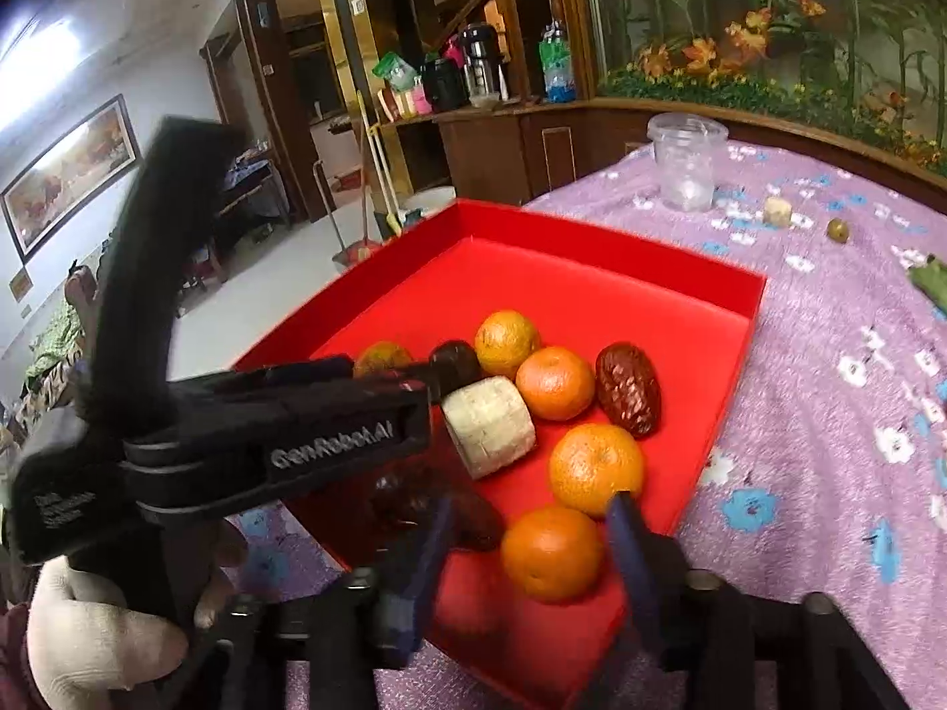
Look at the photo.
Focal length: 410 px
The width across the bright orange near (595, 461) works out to 3 cm.
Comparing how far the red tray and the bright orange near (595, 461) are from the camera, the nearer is the bright orange.
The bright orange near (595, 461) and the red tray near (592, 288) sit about 15 cm from each other.
